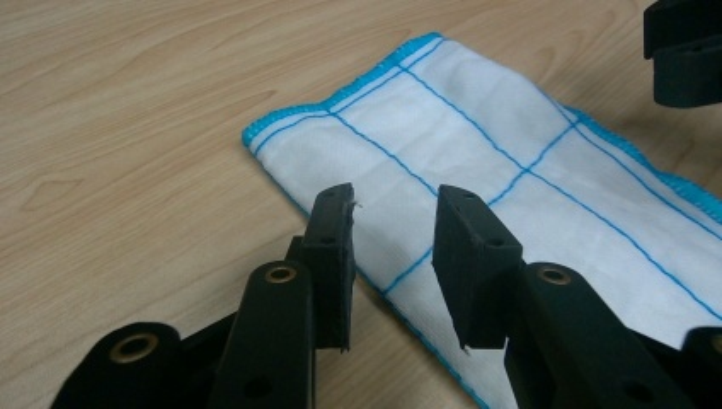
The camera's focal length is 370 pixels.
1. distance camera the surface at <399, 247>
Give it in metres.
0.132 m.
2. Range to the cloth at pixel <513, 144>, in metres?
0.169 m.
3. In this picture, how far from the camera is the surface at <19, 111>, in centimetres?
16.3 cm.
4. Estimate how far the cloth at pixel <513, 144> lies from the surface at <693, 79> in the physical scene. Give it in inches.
2.5 in.
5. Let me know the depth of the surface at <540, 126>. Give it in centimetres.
16.7 cm.
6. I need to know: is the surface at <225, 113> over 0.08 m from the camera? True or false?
True.
